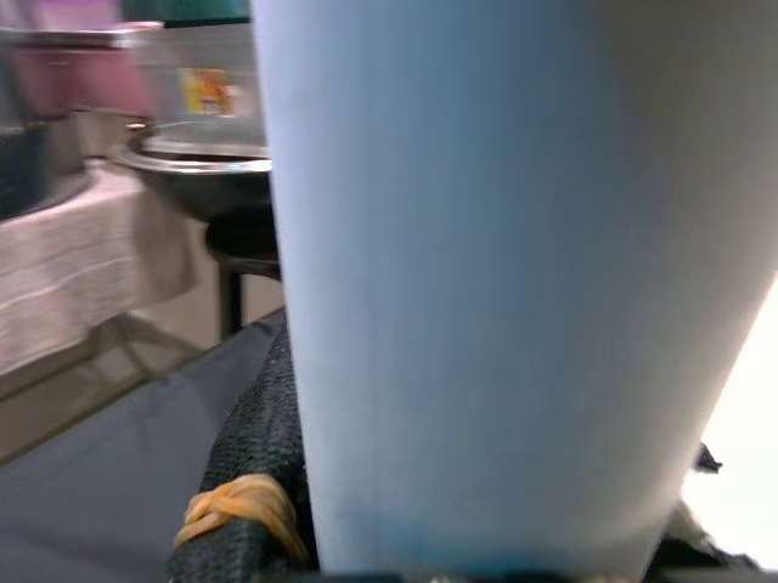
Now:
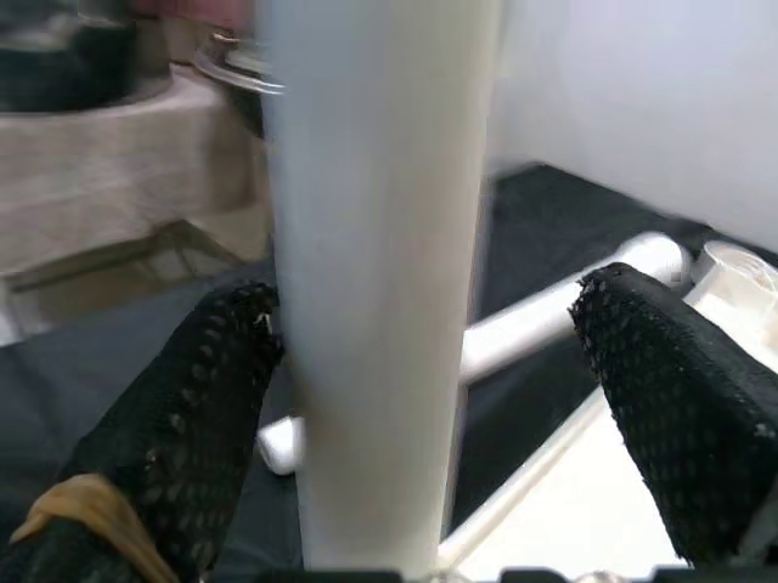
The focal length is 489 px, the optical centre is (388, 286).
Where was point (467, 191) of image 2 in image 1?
moved
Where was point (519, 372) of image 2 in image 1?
hidden
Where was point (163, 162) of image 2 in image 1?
[91, 260]
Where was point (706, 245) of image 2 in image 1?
hidden
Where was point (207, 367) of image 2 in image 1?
on the gripper
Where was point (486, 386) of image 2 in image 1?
hidden
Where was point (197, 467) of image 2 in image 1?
on the gripper
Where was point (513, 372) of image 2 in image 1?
hidden
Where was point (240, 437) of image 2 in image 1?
on the gripper
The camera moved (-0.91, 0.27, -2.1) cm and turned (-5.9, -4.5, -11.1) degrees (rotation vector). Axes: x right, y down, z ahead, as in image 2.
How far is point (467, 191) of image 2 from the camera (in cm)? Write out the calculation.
In image 1: it moved, so can't triangulate
Depth by eye ≈ 7.8 cm
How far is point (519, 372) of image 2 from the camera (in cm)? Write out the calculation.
In image 1: hidden, so can't triangulate
Depth by eye ≈ 35.8 cm
